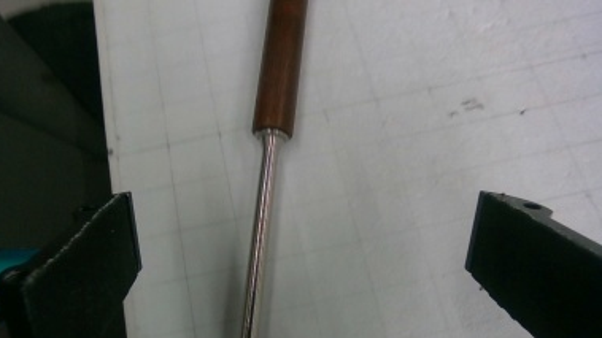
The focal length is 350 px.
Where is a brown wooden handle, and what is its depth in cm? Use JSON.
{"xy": [285, 32], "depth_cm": 15.0}
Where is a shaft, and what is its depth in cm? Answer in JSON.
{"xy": [273, 137], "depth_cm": 14.4}
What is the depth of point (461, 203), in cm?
14.1
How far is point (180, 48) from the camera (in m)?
0.165
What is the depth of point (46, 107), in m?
0.201
